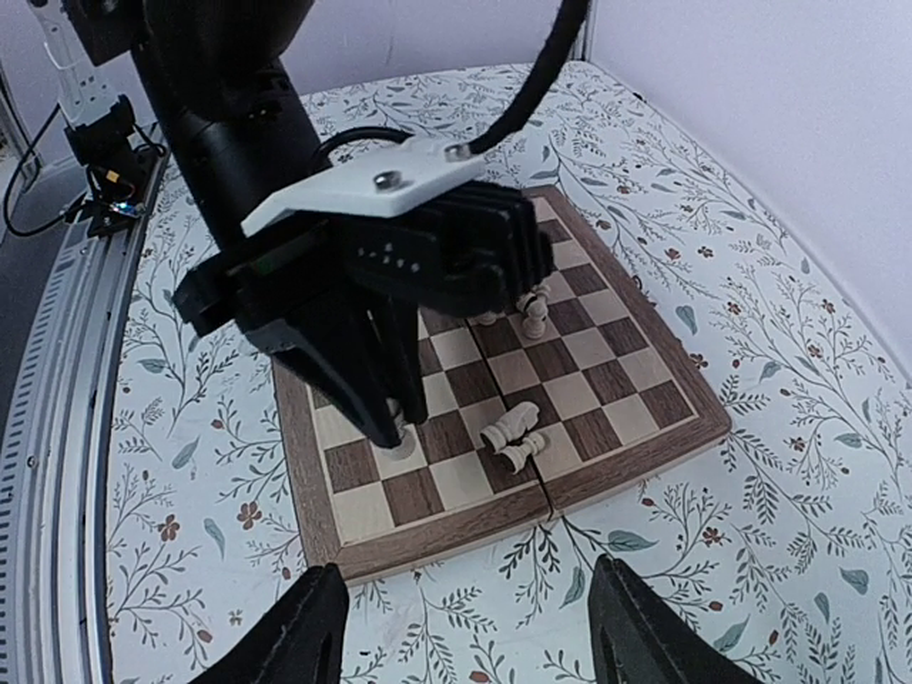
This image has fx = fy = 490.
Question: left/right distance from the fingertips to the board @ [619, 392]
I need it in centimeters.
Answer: 10.7 centimeters right

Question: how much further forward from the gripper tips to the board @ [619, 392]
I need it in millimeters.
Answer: 204 millimeters

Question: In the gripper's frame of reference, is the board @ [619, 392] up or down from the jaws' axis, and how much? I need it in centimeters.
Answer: 7.8 centimeters down

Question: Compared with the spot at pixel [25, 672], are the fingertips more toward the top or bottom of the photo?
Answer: top

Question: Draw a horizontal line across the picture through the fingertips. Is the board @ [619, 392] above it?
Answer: yes

